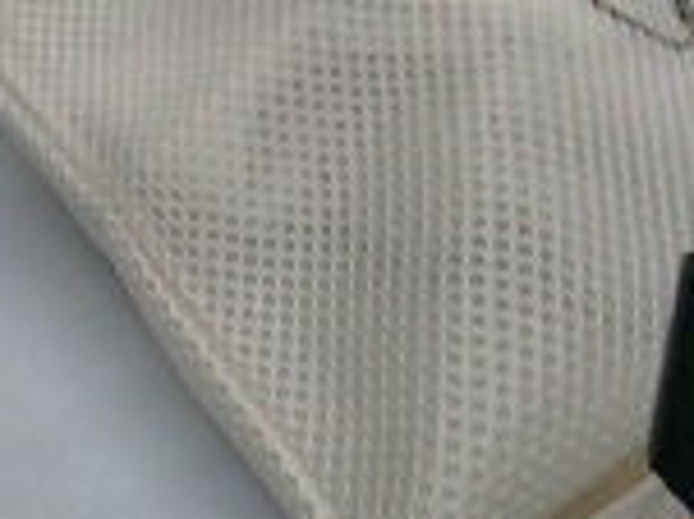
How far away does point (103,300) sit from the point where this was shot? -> 246 mm
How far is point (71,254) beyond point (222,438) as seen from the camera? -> 40 mm
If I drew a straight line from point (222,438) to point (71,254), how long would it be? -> 73 mm
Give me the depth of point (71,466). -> 204 mm
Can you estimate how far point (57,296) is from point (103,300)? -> 12 mm
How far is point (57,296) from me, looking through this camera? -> 244 mm
